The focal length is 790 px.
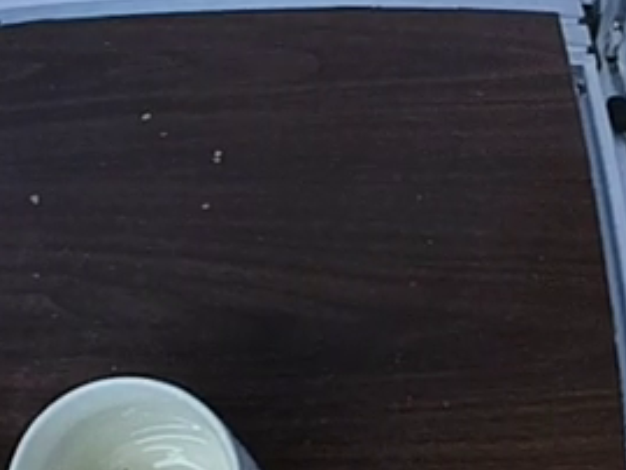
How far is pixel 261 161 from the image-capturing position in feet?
1.496

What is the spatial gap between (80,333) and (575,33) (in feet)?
1.220

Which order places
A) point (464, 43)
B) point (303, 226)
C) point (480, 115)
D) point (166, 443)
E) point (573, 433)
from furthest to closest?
point (464, 43)
point (480, 115)
point (303, 226)
point (573, 433)
point (166, 443)

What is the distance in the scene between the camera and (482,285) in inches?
15.89

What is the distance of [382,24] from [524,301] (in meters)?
0.218

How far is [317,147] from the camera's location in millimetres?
459

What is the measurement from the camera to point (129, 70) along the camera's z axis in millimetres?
504

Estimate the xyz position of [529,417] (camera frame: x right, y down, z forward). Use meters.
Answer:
(0.104, 0.087, 0.363)

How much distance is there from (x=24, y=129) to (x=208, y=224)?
0.496ft

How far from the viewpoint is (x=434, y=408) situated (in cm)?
36.9

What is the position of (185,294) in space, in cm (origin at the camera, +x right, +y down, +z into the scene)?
(-6.7, 3.1, 41.0)

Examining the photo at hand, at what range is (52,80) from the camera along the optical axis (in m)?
0.506

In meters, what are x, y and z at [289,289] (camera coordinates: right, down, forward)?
(-0.012, 0.028, 0.409)

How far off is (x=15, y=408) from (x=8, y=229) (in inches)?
4.52

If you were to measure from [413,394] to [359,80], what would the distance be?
20.7cm

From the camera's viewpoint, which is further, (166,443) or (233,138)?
(233,138)

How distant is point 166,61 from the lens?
0.507 meters

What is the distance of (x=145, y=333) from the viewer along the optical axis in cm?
39.9

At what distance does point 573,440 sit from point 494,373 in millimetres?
52

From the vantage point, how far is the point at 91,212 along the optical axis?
444 millimetres

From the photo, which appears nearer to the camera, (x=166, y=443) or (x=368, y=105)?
(x=166, y=443)

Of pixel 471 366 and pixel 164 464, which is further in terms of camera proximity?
pixel 471 366

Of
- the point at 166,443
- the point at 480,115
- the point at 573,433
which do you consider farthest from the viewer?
the point at 480,115
